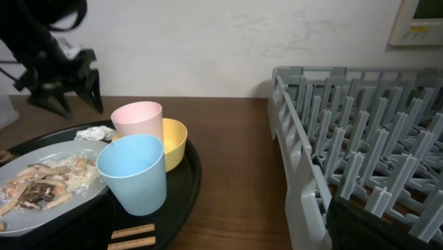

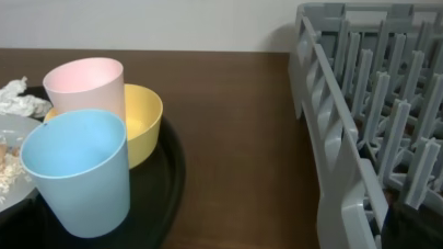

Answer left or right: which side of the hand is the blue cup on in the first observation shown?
left

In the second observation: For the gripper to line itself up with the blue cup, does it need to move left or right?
left

